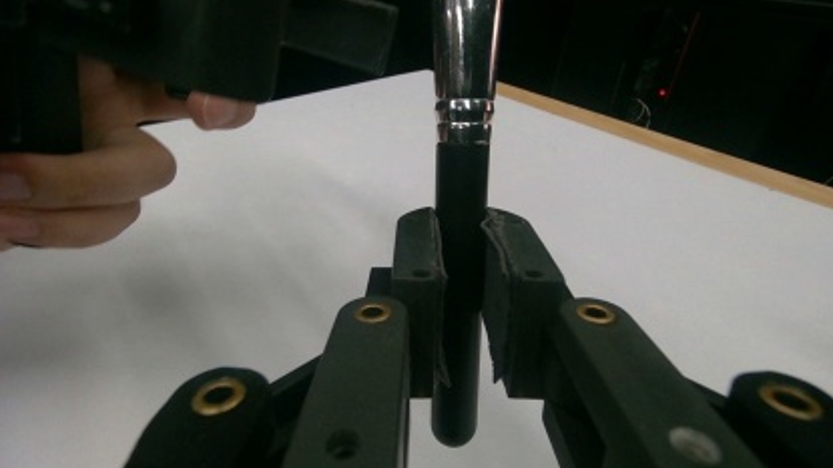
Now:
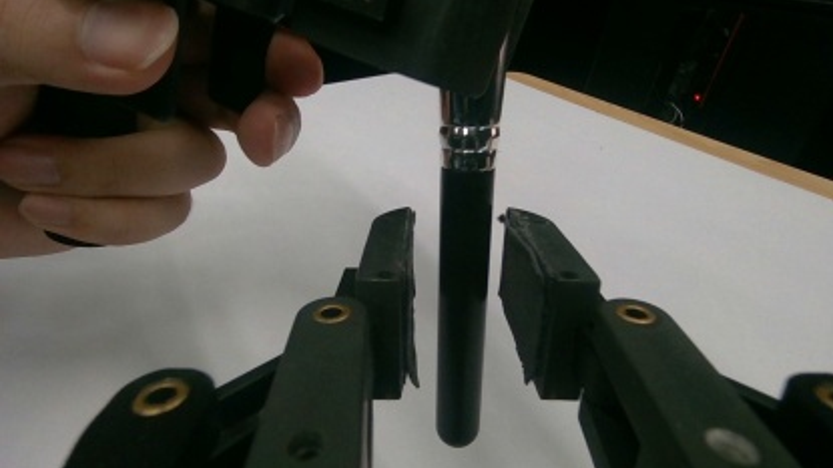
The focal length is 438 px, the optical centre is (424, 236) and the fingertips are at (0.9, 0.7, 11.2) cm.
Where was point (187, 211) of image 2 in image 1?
[138, 213]
